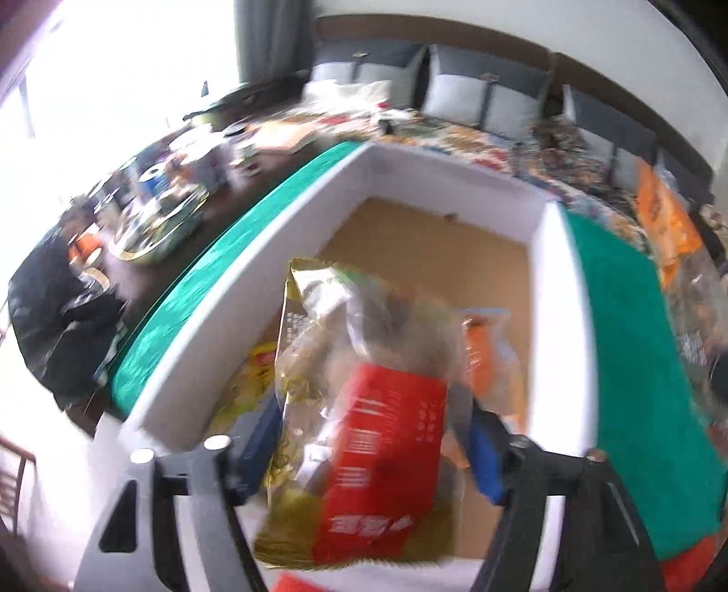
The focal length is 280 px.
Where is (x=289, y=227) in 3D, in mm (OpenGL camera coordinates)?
(-82, 86, -273)

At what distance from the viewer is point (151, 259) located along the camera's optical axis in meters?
0.44

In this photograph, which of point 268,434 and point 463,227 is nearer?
point 268,434

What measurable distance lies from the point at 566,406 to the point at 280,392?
0.22 meters

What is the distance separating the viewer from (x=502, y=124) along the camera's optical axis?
0.93 metres

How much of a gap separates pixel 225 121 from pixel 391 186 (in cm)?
118.5

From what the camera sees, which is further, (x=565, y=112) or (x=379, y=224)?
(x=565, y=112)

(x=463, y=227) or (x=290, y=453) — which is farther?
(x=463, y=227)

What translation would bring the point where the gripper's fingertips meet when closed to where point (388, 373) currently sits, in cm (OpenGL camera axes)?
(0.7, 1.6, 4.6)

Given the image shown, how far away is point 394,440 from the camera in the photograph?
2.99 inches

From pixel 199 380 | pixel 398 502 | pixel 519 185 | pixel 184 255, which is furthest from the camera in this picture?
pixel 184 255

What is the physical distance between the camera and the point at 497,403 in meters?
0.25

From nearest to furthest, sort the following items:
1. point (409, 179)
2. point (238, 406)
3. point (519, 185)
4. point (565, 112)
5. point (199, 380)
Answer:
point (199, 380) → point (238, 406) → point (519, 185) → point (409, 179) → point (565, 112)

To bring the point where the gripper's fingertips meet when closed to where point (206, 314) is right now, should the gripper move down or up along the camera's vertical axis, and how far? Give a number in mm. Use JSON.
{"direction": "up", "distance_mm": 32}

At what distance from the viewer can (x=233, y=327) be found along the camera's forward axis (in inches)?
9.22

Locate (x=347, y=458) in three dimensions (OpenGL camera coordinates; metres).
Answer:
(-0.006, -0.042, -0.072)

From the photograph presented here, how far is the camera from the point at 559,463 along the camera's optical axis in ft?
0.21

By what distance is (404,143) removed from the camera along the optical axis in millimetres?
814

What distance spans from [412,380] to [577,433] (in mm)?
166

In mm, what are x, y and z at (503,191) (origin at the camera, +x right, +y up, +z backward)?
(201, 177, -356)

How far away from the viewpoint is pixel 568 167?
2.542ft

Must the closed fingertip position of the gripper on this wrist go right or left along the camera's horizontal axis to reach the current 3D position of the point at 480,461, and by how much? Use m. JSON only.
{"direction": "right", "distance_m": 0.037}

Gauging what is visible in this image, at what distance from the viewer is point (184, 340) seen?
0.18 meters

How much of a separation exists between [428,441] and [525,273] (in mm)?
373

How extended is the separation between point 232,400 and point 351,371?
203mm

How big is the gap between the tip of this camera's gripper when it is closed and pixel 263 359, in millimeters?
169

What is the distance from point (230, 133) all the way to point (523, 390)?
2.953ft
